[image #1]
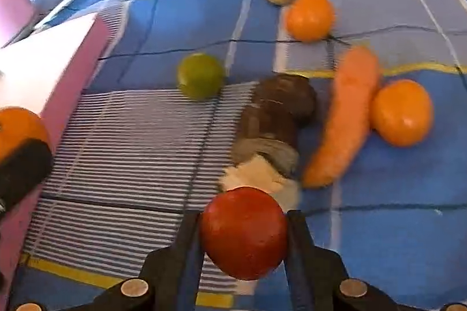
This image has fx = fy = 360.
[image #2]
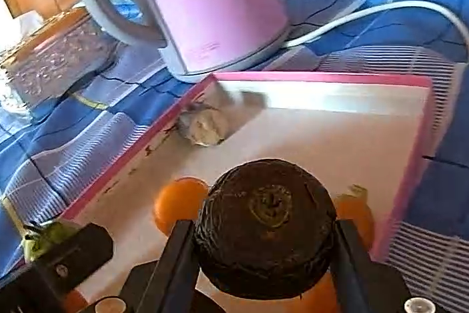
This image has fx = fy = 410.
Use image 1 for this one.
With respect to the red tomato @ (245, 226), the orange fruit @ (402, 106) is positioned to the right in the frame.
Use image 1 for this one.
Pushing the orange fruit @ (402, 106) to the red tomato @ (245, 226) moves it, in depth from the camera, closer
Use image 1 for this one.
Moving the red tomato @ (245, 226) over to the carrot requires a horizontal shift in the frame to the right.
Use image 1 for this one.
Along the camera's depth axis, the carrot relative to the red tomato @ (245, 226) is farther.
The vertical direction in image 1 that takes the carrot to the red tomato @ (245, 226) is down.
